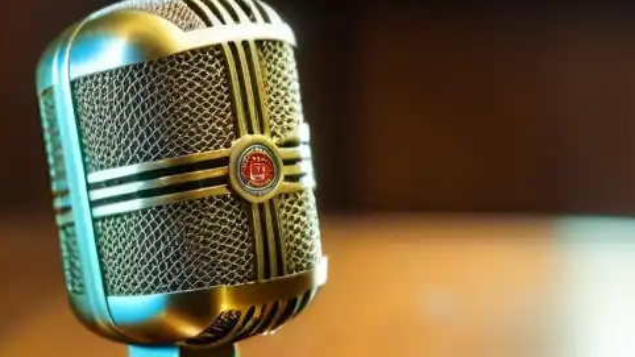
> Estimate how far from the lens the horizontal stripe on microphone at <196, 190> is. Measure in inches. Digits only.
39.5
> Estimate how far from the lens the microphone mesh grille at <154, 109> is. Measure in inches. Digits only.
39.4
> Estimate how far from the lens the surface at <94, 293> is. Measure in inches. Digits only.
40.5
